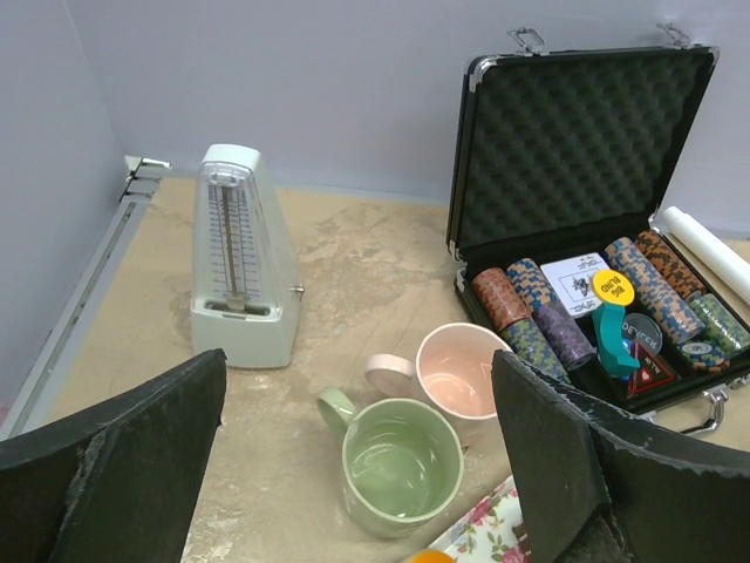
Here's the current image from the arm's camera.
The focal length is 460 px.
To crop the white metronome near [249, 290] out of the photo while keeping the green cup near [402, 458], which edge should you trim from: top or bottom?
top
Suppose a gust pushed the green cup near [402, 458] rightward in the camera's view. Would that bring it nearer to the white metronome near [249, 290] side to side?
no
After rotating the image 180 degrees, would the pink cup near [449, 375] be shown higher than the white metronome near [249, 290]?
yes
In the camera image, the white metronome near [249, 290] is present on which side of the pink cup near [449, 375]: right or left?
left
